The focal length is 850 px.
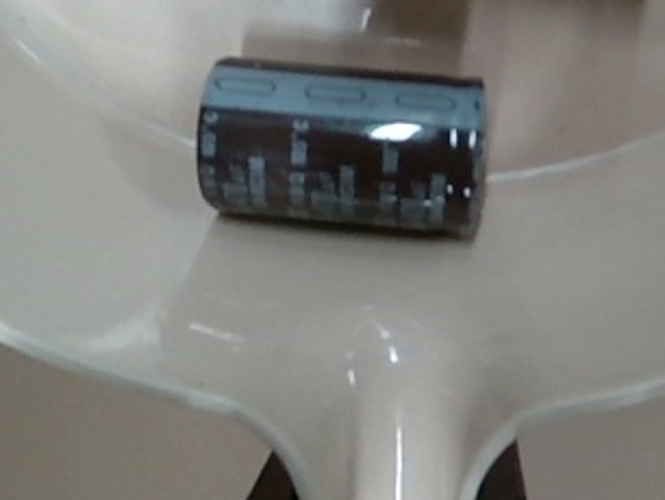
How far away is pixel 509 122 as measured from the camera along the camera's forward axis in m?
0.175

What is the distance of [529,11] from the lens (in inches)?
6.54

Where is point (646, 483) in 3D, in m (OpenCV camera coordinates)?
(0.159, 0.119, 0.419)

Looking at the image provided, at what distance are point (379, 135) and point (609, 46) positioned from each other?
2.06 inches

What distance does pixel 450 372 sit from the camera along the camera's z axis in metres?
0.148

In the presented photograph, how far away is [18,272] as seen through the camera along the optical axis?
0.152 metres

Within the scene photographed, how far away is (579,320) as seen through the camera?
149 mm

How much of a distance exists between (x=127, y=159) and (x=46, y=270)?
3.4 centimetres

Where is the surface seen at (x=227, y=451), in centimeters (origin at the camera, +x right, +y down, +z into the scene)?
(-5.4, 10.5, 46.2)

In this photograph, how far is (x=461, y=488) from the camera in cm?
13.4

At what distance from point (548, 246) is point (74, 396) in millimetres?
360

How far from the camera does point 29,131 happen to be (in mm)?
172

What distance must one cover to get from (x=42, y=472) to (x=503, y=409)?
41.0 centimetres

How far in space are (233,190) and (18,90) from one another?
0.048 meters

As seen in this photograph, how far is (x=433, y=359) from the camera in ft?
0.491

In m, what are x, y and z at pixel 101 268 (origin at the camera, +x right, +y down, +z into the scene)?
(-0.041, 0.003, 0.160)

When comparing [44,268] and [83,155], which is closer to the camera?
[44,268]

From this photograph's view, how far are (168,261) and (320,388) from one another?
41 mm

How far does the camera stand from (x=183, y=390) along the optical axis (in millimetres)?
145
